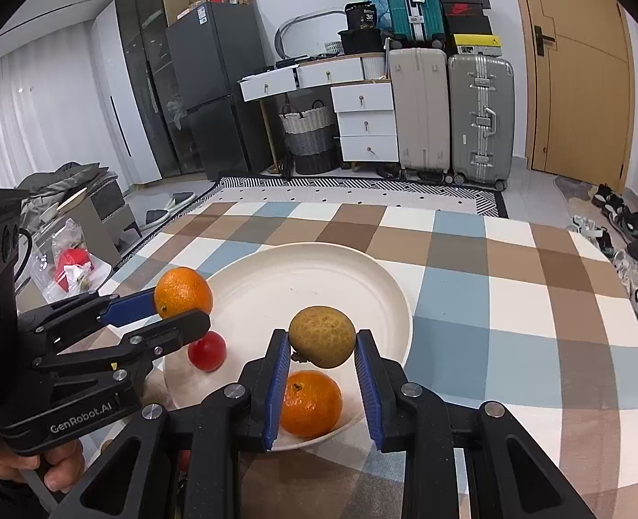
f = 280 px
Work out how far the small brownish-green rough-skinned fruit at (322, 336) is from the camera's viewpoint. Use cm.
About 12.4 cm

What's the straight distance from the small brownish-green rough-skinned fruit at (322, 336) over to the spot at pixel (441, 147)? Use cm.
About 166.7 cm

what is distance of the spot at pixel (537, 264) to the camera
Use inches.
About 9.8 in

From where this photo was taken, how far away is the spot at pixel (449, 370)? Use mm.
About 187 mm

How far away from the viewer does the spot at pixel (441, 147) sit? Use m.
About 1.448 m

